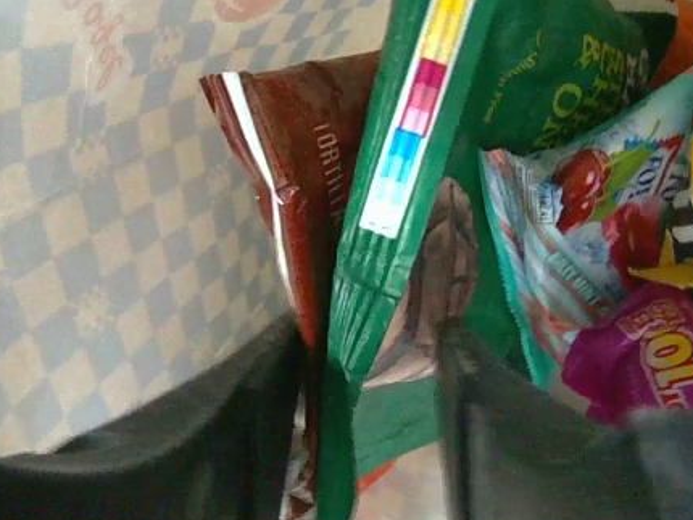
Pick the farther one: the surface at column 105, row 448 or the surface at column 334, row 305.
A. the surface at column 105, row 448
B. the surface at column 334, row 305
B.
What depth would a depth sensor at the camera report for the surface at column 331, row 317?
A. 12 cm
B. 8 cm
A.
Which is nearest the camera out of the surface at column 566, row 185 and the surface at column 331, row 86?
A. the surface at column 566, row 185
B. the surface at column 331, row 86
B.
